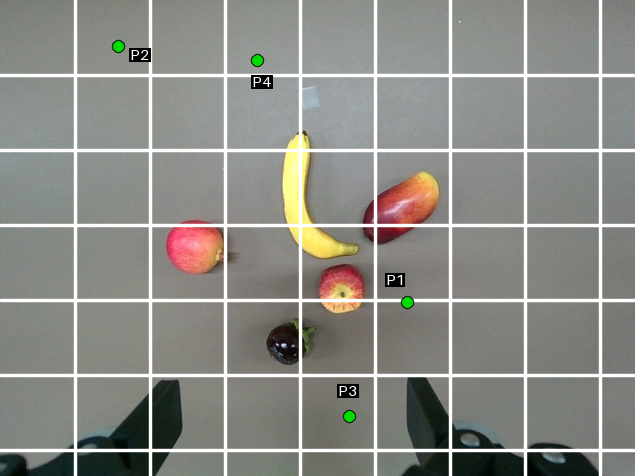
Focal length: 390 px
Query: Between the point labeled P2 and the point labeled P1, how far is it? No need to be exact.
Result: 56 cm.
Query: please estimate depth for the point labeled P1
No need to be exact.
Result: 59 cm.
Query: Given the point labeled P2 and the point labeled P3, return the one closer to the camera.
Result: The point labeled P2.
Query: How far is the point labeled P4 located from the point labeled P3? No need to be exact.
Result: 56 cm.
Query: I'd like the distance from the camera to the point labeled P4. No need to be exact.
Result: 54 cm.
